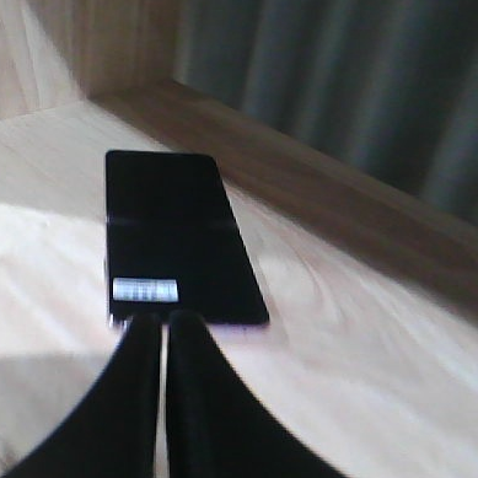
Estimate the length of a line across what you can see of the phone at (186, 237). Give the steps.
Real span ~ 7.4 cm
Edge pixels: (107, 237), (240, 237)
Apparent span = 240 - 107 = 133 px
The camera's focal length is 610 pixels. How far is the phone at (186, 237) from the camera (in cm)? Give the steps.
Distance = focal length * real span / apparent span = 610 * 7.4 / 133 = 33.9 cm
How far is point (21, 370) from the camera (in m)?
0.258
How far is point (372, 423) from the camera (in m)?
0.252
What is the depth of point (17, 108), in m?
0.457
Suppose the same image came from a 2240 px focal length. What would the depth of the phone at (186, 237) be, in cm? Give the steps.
Distance = focal length * real span / apparent span = 2240 * 7.4 / 133 = 124.6 cm
